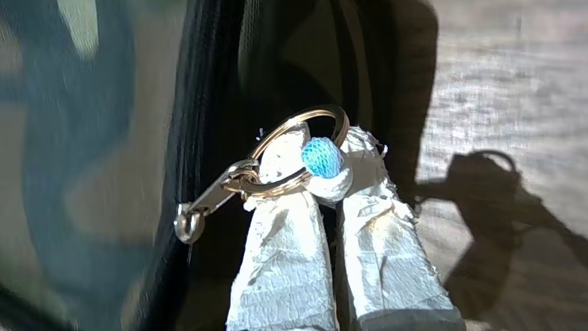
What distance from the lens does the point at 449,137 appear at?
0.25 metres

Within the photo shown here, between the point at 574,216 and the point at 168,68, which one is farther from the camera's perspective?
the point at 574,216

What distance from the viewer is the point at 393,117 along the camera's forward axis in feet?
0.87

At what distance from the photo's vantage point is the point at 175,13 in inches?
5.45

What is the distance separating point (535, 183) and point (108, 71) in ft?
0.72

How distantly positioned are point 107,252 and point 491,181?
0.667 ft

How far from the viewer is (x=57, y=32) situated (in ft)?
0.56

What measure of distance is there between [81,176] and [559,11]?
0.25 metres

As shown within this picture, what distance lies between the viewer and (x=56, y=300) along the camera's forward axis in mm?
167

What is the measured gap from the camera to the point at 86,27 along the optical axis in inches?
6.33

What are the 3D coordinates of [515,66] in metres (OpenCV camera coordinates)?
(0.124, -0.055, 0.231)

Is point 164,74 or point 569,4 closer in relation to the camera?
point 164,74

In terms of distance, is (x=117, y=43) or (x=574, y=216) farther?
(x=574, y=216)

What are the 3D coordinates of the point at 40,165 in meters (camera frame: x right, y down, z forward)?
(-0.108, 0.000, 0.173)

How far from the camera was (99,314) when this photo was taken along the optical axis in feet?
0.51

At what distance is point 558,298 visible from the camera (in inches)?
8.69

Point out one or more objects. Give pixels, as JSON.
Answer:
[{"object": "gold key ring", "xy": [294, 151]}]

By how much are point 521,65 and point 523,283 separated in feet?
0.40
